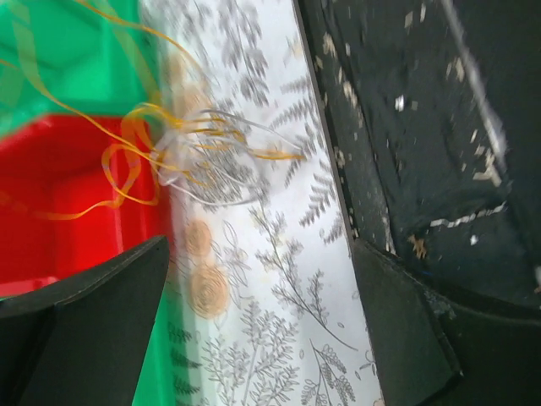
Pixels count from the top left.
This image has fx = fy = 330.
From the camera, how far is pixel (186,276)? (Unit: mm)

261mm

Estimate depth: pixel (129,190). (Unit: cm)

24.2cm

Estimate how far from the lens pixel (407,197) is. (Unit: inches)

7.8in

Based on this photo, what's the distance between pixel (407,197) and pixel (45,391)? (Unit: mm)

190mm

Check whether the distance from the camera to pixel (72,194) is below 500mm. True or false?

True

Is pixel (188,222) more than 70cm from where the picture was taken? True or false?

False

